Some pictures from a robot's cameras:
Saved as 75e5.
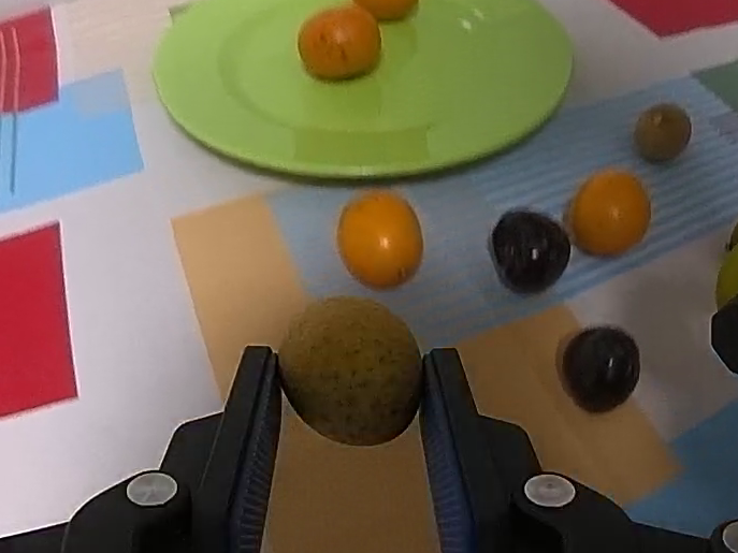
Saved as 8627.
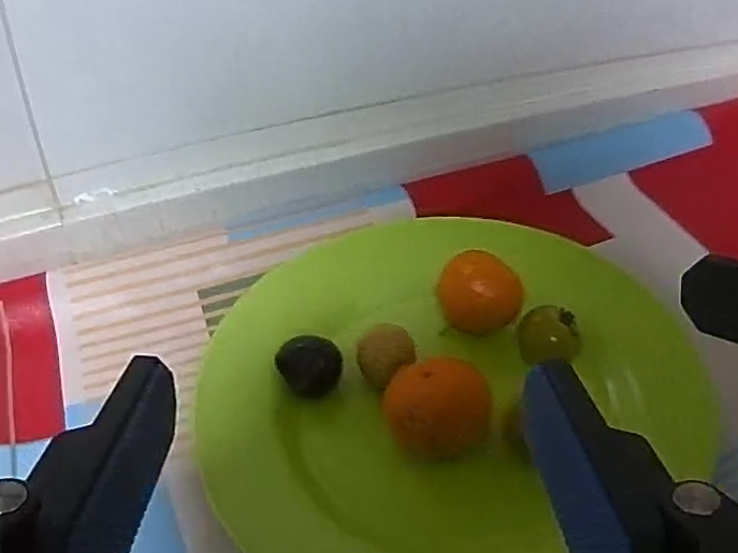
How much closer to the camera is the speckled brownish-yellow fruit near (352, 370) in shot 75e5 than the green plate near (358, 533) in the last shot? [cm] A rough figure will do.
11
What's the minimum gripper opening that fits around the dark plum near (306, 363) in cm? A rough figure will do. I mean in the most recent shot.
3
